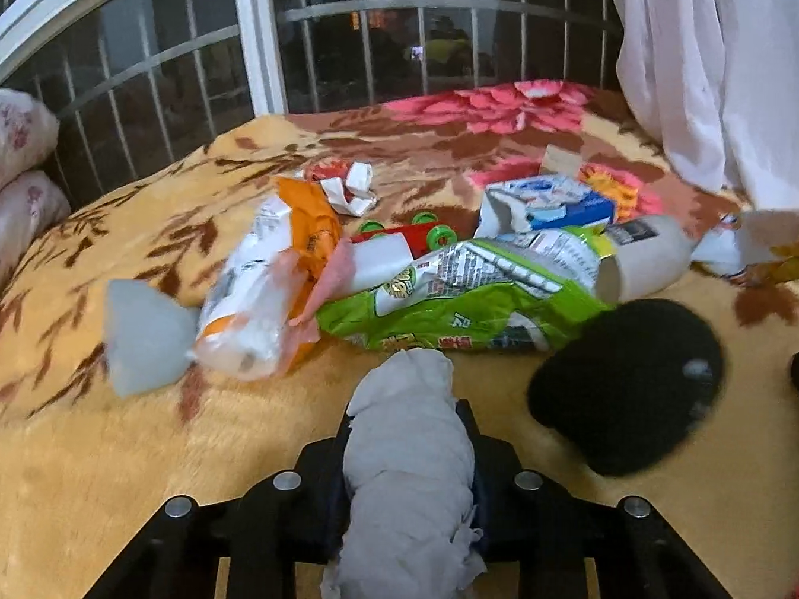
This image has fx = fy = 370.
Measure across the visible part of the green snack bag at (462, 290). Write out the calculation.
Actual span ≈ 4.6 cm
Edge pixels: (462, 241), (462, 348)
Span in the image = 348 - 241 = 107 px
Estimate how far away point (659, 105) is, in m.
0.351
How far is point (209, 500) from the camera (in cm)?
10.2
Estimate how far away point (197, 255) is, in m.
0.252
